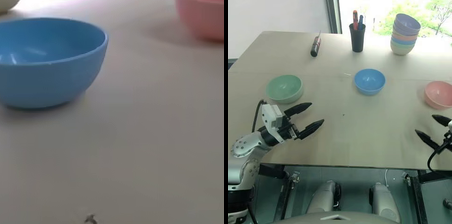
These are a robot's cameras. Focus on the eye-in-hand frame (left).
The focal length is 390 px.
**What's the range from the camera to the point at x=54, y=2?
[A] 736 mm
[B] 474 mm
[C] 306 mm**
[A]

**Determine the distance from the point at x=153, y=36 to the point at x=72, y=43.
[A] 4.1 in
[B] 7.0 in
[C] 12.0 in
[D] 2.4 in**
[B]

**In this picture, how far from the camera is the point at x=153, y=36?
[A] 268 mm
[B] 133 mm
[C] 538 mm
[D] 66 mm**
[C]

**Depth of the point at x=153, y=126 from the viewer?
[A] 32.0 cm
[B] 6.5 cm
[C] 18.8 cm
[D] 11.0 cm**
[A]

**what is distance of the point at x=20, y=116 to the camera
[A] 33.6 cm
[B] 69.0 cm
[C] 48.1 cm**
[A]

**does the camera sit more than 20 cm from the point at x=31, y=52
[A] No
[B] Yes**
[B]

